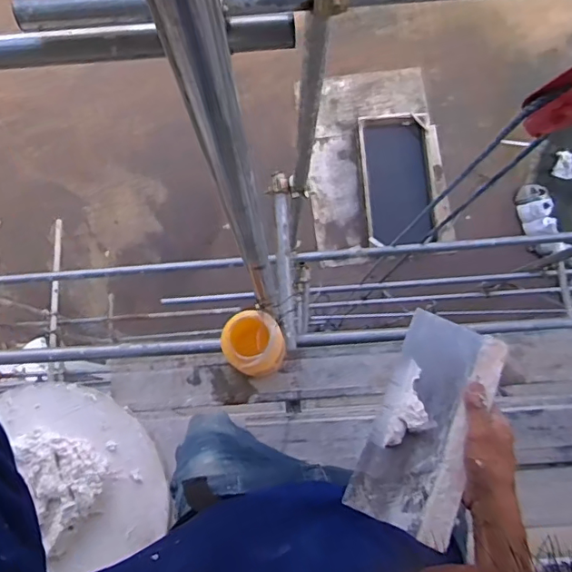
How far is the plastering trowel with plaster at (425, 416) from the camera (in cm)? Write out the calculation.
Edges: (469, 329), (392, 525)
Real size ≈ 24.5 cm
Size in pixels = √((469 - 392)² + (525 - 329)²) = 211 px
Focal length ≈ 510 px
Depth = focal length · real size / size in pixels = 510 · 24.5 / 211 = 59.2 cm
